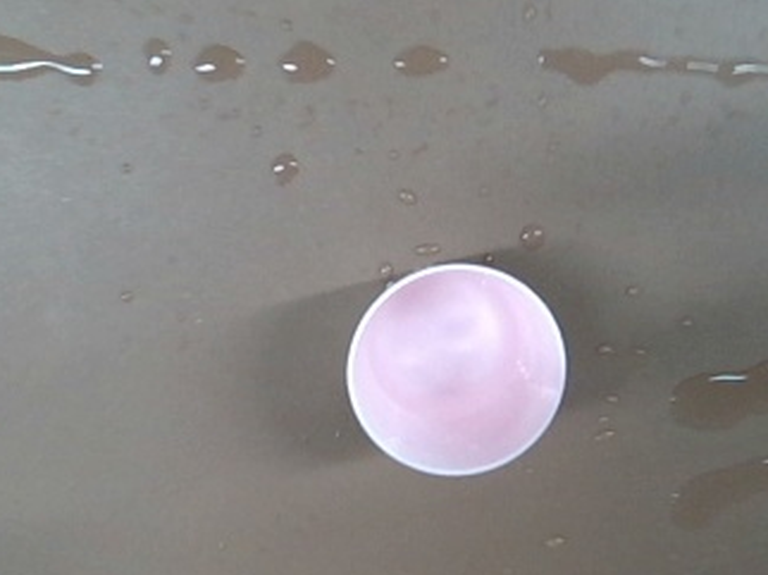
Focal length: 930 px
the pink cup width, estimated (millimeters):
90
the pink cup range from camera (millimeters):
399
